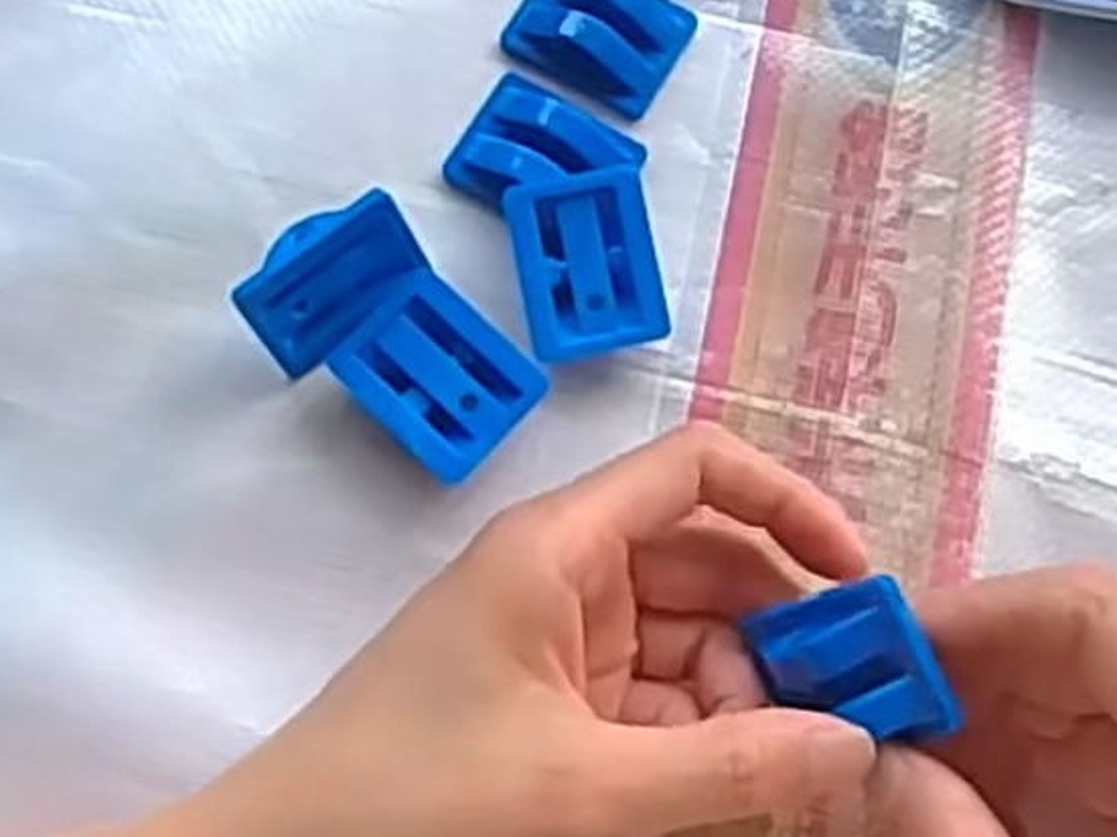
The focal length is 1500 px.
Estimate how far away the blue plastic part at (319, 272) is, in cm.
36.8
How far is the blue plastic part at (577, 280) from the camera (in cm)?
37.7
